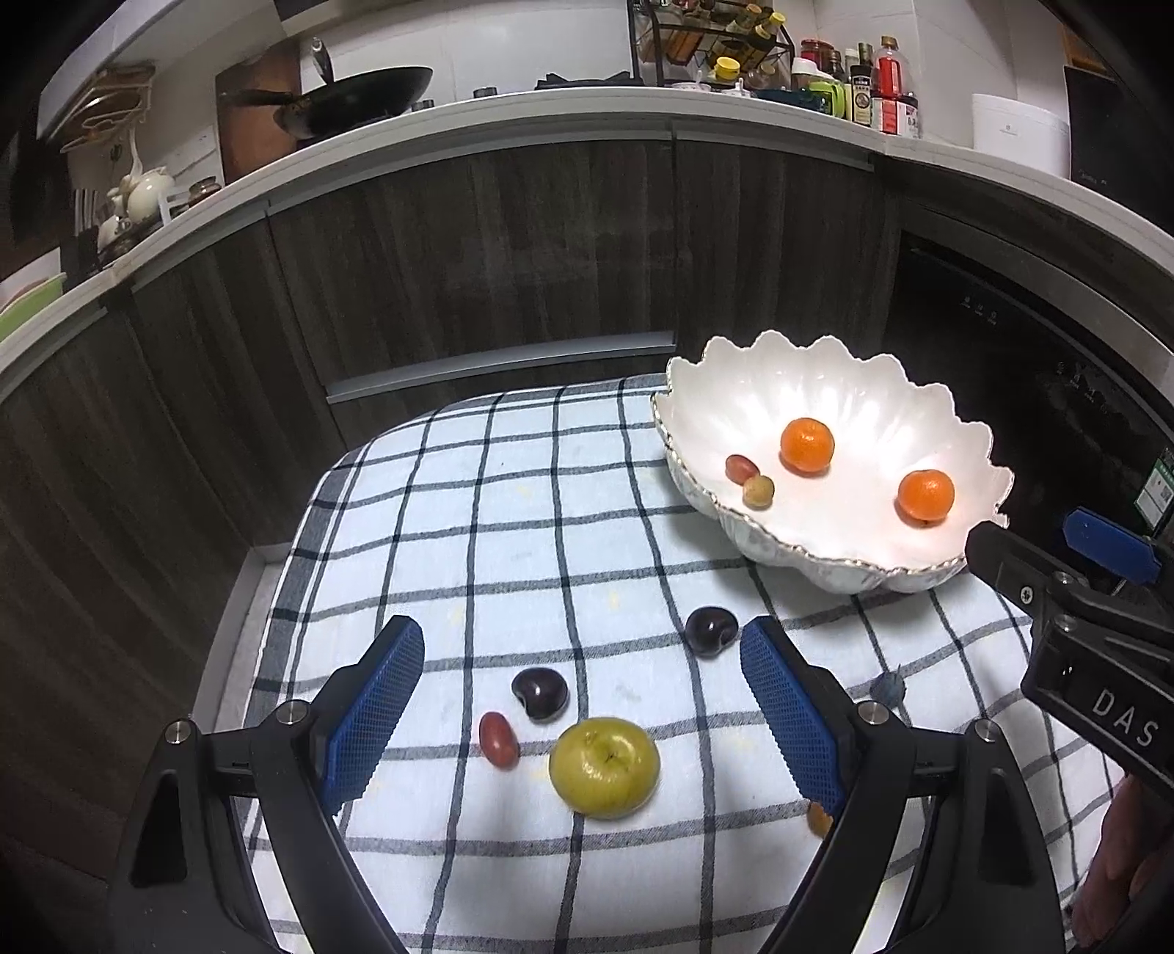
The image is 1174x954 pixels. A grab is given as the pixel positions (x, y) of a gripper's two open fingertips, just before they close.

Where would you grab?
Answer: [[502, 693], [581, 696]]

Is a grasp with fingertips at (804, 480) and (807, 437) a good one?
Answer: Yes

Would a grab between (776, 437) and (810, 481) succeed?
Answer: Yes

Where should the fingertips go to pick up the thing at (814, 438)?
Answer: [[768, 460], [837, 450]]

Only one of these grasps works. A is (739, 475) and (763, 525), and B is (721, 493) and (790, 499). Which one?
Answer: B

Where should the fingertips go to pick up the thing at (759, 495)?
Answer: [[724, 496], [787, 498]]

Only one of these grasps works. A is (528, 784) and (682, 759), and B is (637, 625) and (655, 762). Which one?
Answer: A

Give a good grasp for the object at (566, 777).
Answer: [[532, 776], [679, 770]]

